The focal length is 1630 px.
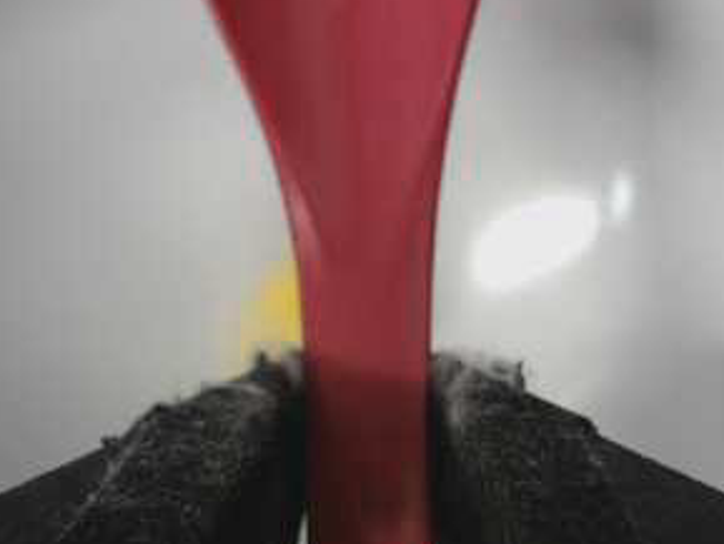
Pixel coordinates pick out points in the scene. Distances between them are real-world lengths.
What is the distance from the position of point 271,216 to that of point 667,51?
0.196 ft

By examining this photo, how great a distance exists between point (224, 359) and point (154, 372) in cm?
1.0

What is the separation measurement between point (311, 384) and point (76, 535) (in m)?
0.061

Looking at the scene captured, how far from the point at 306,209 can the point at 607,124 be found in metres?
0.069

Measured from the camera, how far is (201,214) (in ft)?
0.765

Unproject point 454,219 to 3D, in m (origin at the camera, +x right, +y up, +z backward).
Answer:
(0.013, 0.007, -0.229)

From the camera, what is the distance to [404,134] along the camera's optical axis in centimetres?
16.8

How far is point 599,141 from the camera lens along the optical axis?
22.3 cm

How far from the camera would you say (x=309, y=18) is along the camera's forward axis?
6.73 inches

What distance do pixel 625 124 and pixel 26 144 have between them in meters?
0.082

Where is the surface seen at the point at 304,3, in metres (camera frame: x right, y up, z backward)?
(-0.006, 0.028, -0.171)

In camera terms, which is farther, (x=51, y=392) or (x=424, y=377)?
(x=51, y=392)

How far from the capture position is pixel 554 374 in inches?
8.89

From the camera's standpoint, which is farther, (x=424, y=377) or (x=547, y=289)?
(x=547, y=289)

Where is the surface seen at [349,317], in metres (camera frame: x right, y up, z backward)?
(-0.001, -0.005, -0.165)

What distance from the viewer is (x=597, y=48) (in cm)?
22.1

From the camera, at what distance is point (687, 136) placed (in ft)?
0.707

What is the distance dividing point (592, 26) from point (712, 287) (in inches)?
1.53

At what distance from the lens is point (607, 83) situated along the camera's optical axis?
22.1 cm

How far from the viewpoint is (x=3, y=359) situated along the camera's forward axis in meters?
0.225
